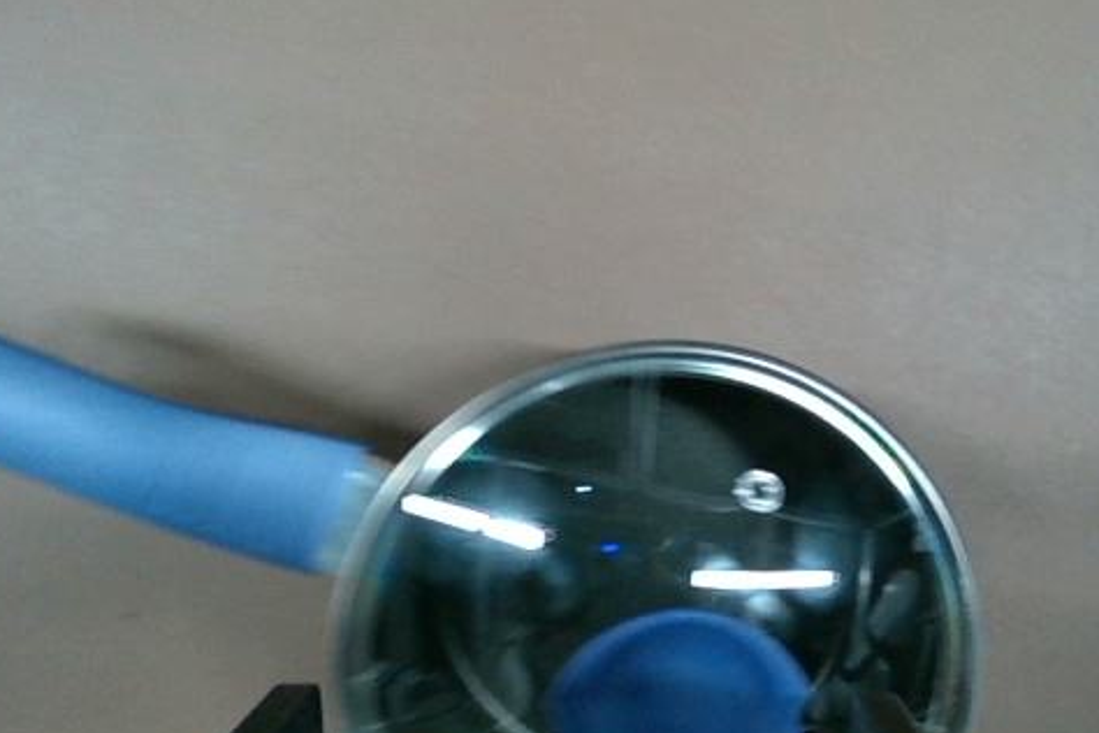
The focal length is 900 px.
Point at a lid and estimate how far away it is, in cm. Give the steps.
Location: (654, 539)
Endpoints: (339, 646), (974, 646)
Apparent size = 974 - 339 = 635 px
Actual size ~ 17.1 cm
Distance from the camera = focal length * actual size / apparent size = 900 * 17.1 / 635 = 24.2 cm
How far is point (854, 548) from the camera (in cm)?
24.8
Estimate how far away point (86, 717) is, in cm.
31.5
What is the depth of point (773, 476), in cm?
24.8
